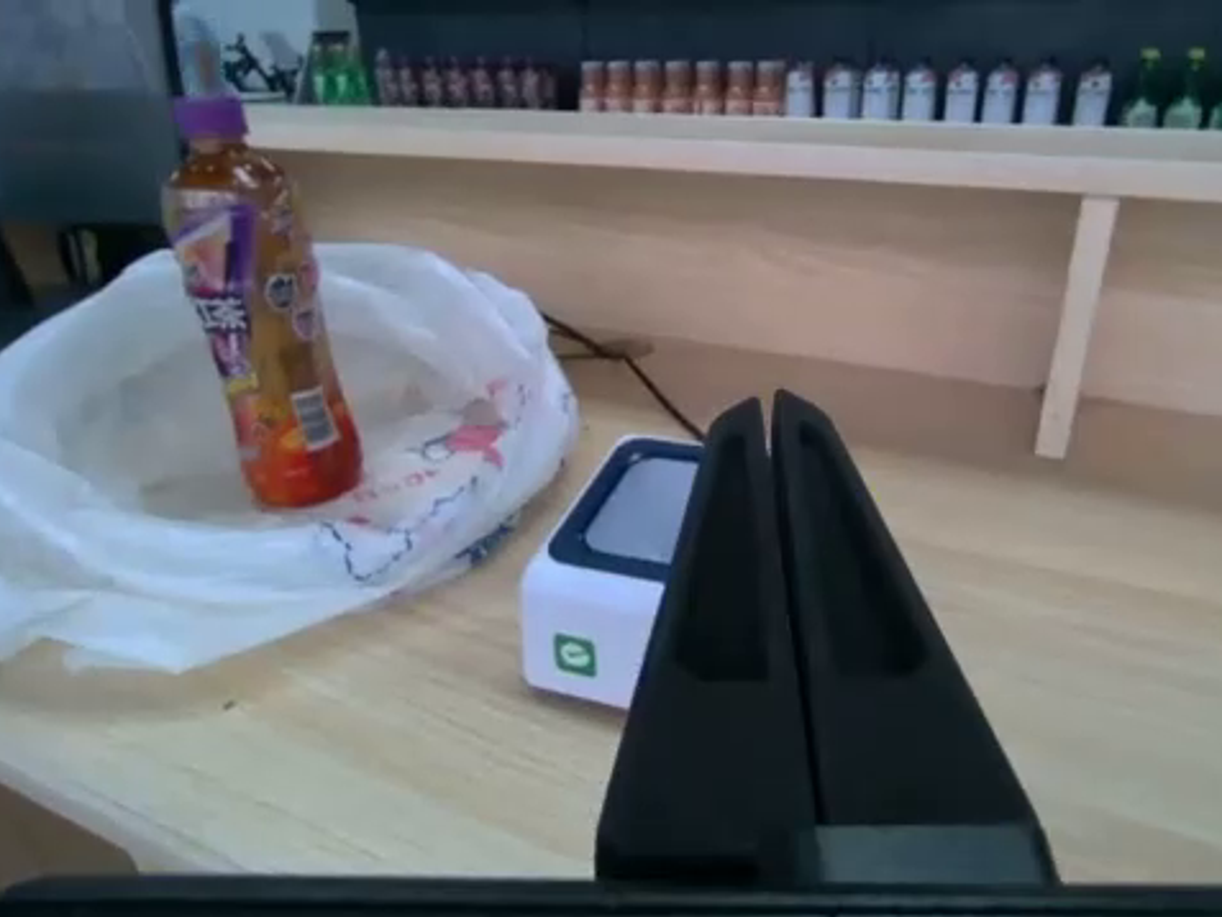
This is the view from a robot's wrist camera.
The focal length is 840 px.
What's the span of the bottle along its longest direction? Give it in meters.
It's 0.225 m long.
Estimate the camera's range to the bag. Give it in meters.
Approximately 0.404 m.
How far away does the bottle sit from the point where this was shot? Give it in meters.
0.441 m.
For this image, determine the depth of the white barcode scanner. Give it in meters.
Roughly 0.340 m from the viewpoint.
